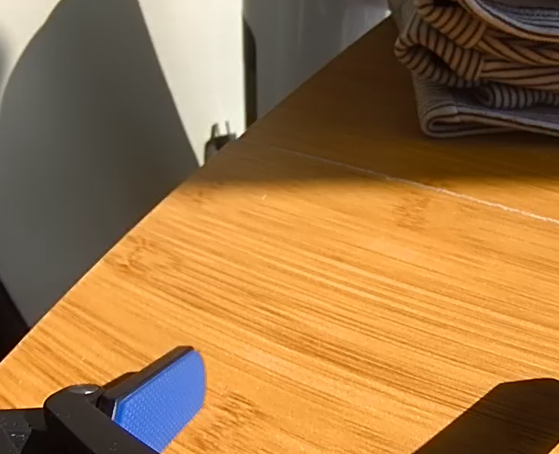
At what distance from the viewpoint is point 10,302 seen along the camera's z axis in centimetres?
52.4

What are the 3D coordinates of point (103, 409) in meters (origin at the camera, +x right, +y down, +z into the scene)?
(-0.035, 0.034, 0.102)

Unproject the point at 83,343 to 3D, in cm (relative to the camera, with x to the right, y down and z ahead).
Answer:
(-6.5, 3.8, 17.8)

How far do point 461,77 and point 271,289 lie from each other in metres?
0.129

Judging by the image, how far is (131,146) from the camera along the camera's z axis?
57.1cm

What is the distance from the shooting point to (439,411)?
145mm

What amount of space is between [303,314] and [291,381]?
25 millimetres

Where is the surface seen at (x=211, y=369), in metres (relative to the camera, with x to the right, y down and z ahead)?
(-0.021, 0.042, 0.165)

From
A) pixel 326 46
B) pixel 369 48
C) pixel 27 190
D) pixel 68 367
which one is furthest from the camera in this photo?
pixel 27 190

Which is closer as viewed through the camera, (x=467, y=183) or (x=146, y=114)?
(x=467, y=183)

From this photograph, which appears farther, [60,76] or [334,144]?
[60,76]

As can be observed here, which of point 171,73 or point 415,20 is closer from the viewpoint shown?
point 415,20

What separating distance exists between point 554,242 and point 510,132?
7.4cm

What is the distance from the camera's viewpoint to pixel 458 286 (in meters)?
0.177

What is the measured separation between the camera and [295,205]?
0.715ft

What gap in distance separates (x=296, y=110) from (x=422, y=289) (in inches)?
4.97

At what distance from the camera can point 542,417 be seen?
137mm

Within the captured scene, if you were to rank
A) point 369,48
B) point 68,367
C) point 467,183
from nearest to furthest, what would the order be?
point 68,367
point 467,183
point 369,48

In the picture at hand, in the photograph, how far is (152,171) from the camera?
0.604m

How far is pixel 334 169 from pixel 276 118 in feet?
0.170

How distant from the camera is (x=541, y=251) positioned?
184 millimetres

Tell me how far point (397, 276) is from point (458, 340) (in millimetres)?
32

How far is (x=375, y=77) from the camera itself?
0.957 ft
